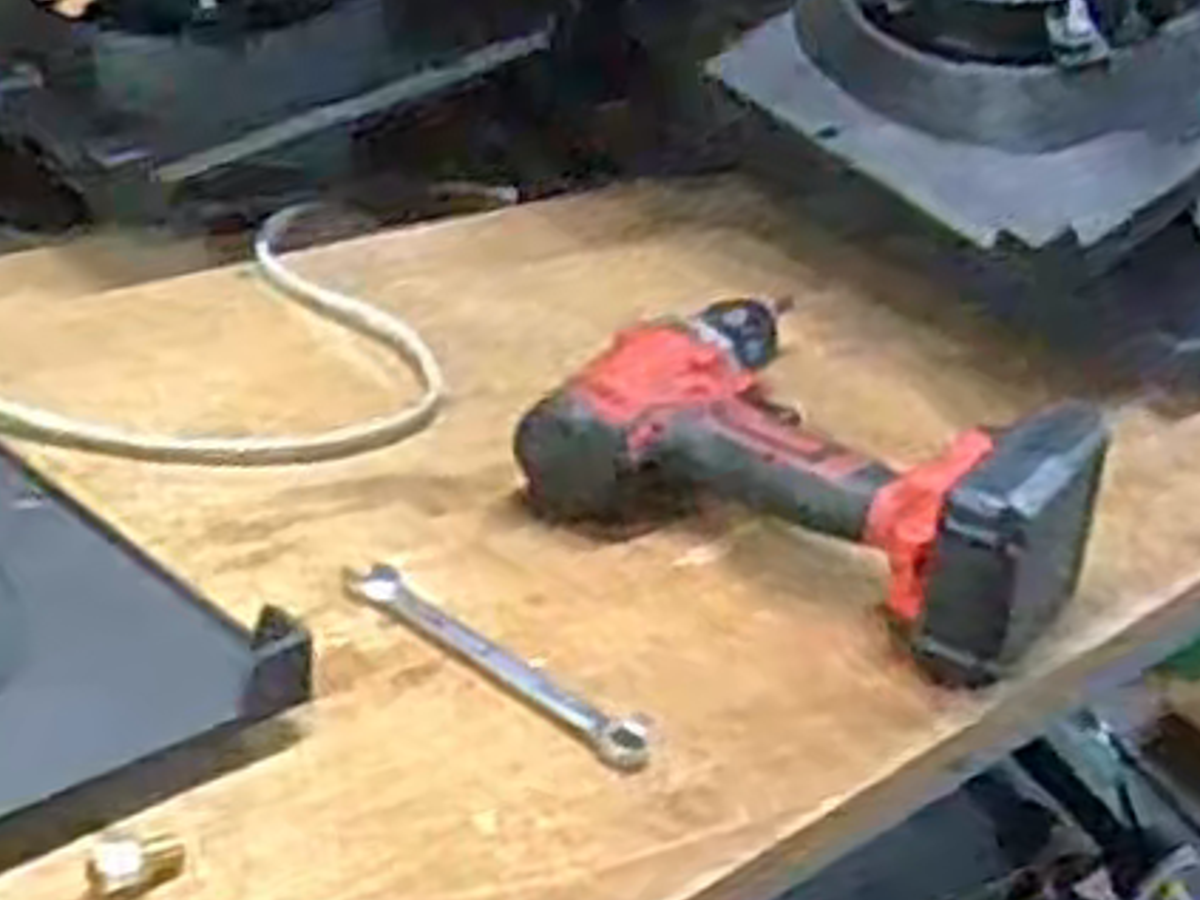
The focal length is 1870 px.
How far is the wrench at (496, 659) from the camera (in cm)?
63.0
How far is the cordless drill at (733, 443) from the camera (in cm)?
73.5
